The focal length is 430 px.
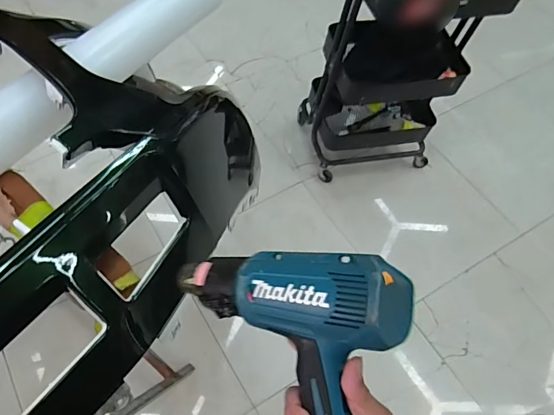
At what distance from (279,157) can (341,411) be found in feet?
4.909

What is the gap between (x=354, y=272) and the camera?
0.333 meters

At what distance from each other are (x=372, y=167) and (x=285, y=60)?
0.654 metres

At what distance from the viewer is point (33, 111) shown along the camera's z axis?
0.533 meters

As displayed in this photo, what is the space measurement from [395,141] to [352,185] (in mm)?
242

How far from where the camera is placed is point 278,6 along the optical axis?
2.243m

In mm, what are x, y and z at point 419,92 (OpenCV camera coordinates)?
(457, -375, 1473)

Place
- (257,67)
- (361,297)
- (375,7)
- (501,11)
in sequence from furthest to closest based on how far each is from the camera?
(257,67) > (501,11) > (375,7) > (361,297)

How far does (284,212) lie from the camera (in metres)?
1.664

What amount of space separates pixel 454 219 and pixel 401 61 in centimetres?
71.7

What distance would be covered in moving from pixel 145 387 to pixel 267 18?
1.825 m

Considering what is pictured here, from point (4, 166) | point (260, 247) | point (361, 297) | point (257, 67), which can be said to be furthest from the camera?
point (257, 67)

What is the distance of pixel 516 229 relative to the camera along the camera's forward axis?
5.935 feet

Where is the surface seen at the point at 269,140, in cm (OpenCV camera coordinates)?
(-3.5, -28.2, 182.4)

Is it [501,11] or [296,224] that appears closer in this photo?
[501,11]

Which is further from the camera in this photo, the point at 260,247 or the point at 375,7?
the point at 260,247

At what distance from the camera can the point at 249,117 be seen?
1.879 m

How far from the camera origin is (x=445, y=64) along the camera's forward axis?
1458 mm

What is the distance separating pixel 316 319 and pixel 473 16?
139.9cm

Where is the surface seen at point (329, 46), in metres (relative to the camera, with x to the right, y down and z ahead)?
(0.166, -0.524, 1.437)

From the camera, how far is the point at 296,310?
35.3 centimetres

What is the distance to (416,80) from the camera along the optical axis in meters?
1.444

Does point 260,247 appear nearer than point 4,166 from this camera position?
No
